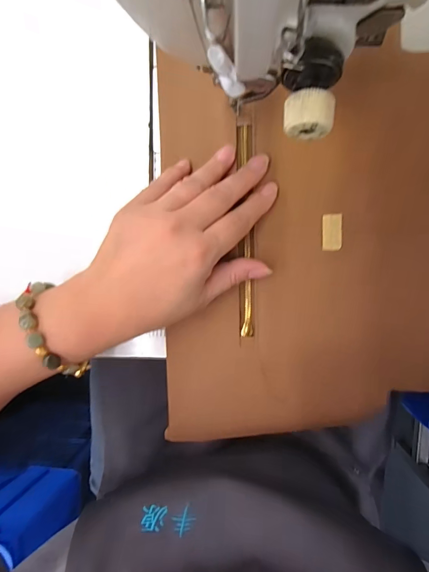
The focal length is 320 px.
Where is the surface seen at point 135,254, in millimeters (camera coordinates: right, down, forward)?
(-51, -20, 217)

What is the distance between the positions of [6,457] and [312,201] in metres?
0.728

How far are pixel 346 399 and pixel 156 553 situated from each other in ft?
0.587

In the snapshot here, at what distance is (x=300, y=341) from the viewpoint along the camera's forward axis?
0.824ft

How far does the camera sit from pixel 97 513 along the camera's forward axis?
0.729ft

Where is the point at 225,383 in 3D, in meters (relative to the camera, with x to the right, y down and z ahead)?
(0.009, 0.083, 0.265)

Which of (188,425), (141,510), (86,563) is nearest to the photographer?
(86,563)

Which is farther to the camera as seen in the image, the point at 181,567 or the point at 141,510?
the point at 141,510

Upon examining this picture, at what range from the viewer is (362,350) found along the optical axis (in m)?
0.243

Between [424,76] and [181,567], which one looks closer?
[181,567]

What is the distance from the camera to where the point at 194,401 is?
0.270 metres

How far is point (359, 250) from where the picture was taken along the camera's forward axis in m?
0.243

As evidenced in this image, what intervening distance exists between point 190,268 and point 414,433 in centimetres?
95.1

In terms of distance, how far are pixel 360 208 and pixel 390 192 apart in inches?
1.01

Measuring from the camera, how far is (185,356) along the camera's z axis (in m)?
0.263

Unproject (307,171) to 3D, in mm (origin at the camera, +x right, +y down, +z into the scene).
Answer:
(73, -89, 252)

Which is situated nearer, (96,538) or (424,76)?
(96,538)

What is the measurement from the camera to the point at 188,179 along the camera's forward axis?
0.779ft

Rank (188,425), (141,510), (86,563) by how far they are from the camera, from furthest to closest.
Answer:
1. (188,425)
2. (141,510)
3. (86,563)

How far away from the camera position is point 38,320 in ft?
0.728

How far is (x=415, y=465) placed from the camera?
824mm

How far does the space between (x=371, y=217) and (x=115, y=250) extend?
0.191m

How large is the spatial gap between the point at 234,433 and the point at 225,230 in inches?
7.33
